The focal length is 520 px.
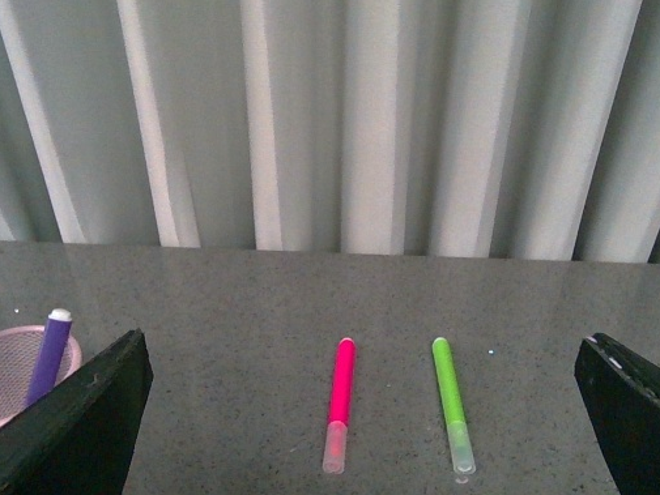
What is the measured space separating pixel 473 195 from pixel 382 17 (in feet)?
0.739

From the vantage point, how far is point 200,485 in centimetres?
37.5

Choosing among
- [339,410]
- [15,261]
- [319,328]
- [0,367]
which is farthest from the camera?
[15,261]

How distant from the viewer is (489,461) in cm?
39.3

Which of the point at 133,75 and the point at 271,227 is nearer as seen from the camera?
the point at 133,75

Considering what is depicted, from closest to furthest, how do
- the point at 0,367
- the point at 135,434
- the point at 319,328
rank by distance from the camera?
the point at 135,434, the point at 0,367, the point at 319,328

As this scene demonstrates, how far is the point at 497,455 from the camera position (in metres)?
0.398

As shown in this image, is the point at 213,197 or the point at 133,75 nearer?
the point at 133,75

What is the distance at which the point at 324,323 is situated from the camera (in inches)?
20.85

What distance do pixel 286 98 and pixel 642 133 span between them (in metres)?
0.382

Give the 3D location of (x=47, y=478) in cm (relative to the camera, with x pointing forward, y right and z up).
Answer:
(6.9, -3.8, -3.1)

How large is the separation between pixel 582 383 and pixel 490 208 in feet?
1.768

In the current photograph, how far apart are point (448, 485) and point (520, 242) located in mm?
365

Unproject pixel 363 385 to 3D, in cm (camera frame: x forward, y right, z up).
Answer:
(45.7, 2.9, -12.0)

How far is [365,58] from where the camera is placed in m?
0.532

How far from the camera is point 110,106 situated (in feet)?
1.978

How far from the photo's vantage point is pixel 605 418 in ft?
0.305

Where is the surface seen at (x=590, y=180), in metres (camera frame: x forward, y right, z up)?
(0.583, 0.288, 0.074)

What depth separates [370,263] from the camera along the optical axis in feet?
2.057

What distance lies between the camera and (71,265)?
2.009ft

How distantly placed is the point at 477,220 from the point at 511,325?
144 mm

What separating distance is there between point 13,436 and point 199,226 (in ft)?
1.971

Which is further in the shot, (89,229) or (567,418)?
(89,229)
